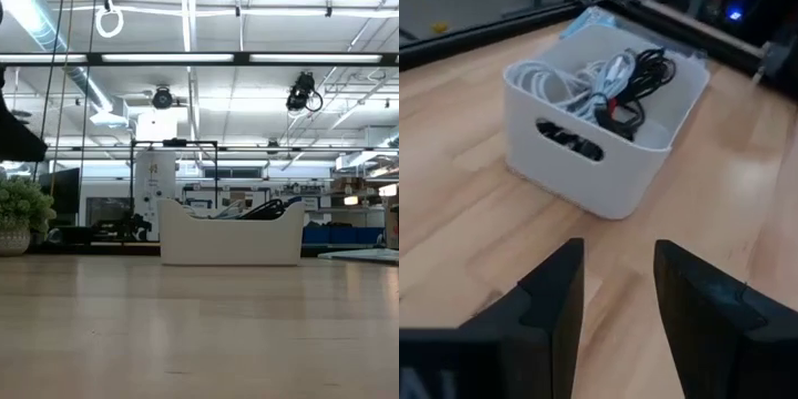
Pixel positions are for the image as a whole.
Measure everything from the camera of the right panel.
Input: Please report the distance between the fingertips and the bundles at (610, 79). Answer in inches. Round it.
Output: My estimate: 9 in.
